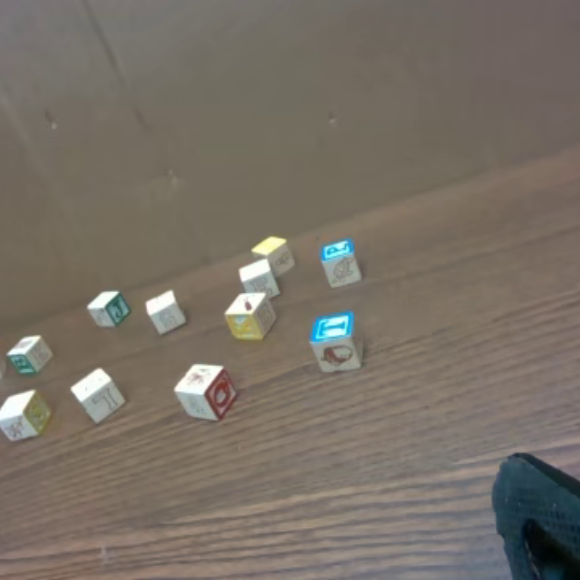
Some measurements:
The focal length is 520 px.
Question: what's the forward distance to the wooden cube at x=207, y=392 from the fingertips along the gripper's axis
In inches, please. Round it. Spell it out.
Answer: nine inches

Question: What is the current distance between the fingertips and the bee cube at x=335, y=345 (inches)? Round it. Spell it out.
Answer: eleven inches

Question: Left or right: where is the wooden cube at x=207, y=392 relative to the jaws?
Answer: left

